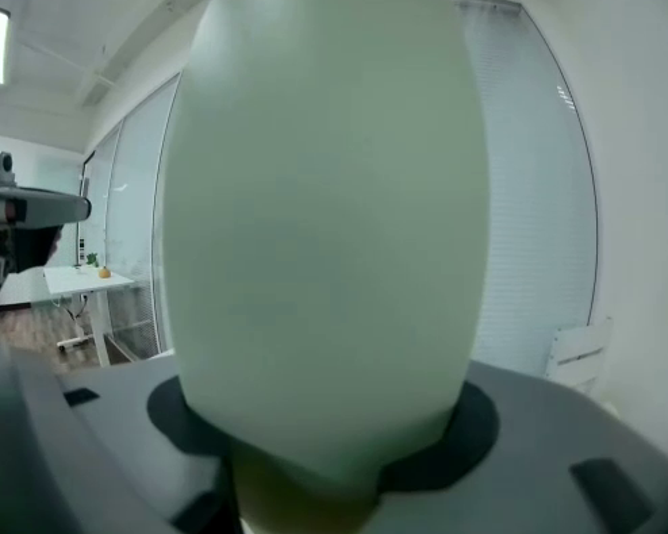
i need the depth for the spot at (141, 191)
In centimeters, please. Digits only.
103.5

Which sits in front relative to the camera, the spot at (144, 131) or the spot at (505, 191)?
spot at (505, 191)

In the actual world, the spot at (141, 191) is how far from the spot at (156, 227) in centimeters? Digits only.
38.7

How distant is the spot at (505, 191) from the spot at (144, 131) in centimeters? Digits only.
227.3

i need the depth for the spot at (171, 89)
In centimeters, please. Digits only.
89.1

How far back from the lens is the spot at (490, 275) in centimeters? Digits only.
60.3

